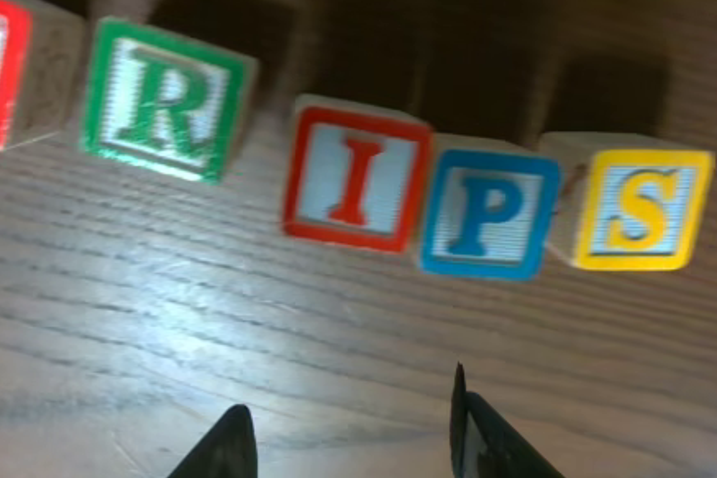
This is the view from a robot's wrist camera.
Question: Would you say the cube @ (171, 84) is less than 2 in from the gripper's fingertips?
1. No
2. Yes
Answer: 1

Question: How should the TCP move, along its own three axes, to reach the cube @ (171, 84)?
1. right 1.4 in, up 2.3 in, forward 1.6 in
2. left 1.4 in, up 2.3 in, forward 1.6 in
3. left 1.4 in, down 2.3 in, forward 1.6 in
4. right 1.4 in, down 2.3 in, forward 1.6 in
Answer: 2

